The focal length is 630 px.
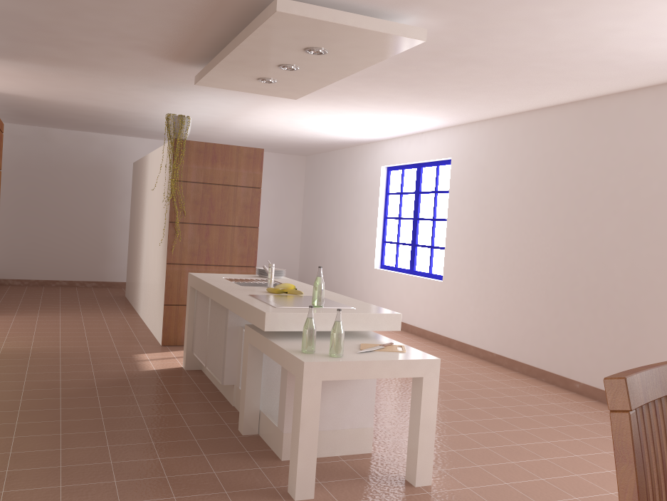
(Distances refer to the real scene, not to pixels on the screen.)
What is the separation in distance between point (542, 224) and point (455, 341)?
1.79m

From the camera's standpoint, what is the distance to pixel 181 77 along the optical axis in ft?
18.3

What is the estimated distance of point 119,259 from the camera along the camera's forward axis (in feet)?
34.0

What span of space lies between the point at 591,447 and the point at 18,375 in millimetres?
4029

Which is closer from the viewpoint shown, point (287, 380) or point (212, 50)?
point (287, 380)

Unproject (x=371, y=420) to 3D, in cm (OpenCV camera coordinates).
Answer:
(22, 96, 360)

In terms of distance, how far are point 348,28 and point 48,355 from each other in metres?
3.83

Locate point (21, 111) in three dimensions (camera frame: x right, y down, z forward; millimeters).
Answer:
(-4136, -1841, 8281)

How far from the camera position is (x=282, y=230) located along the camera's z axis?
37.6 ft

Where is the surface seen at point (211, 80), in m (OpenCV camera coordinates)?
(-0.97, -1.35, 4.98)

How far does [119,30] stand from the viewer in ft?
13.9

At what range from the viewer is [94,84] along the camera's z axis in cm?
615

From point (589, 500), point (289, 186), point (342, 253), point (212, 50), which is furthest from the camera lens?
point (289, 186)

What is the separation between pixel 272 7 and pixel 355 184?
633cm

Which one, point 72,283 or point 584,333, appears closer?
point 584,333

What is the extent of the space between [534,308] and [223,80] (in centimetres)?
346

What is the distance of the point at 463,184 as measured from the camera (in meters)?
7.04

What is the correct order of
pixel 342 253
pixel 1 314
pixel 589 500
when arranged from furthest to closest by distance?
pixel 342 253, pixel 1 314, pixel 589 500

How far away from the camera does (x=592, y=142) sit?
5361mm

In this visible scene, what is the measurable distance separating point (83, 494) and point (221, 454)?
79 cm

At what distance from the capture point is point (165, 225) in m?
6.23

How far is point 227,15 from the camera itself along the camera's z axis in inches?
149

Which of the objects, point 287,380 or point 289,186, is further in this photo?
point 289,186
